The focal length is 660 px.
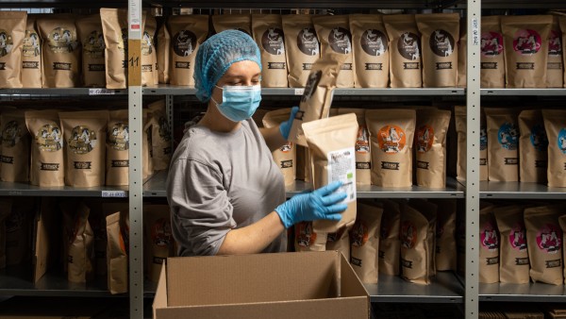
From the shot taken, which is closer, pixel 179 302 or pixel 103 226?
pixel 179 302

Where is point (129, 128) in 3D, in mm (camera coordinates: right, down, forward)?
(-669, -134, 2896)

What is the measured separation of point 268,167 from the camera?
2.15m

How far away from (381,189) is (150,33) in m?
1.26

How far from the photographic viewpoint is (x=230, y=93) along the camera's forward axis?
207 cm

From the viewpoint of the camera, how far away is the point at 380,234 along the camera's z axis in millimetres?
3244

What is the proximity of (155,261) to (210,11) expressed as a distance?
1.36m

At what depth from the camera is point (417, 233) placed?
3.12m

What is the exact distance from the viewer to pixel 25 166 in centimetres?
319

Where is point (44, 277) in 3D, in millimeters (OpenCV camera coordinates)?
(-1142, 568, 3182)

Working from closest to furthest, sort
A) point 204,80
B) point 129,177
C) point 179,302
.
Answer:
point 179,302 → point 204,80 → point 129,177

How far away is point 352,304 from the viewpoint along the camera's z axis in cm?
144

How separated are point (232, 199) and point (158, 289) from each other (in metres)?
0.53

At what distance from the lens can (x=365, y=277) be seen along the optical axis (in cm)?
313

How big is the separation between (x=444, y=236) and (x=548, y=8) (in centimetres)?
128

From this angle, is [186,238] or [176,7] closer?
[186,238]

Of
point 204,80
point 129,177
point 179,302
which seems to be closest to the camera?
point 179,302

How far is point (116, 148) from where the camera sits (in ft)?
10.0

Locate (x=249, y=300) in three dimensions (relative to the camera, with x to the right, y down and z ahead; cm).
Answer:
(-9, 38, 178)

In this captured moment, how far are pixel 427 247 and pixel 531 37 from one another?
1077mm

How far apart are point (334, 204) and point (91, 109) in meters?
1.73

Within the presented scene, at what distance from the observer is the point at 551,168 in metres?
3.07

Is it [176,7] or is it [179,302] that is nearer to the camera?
[179,302]
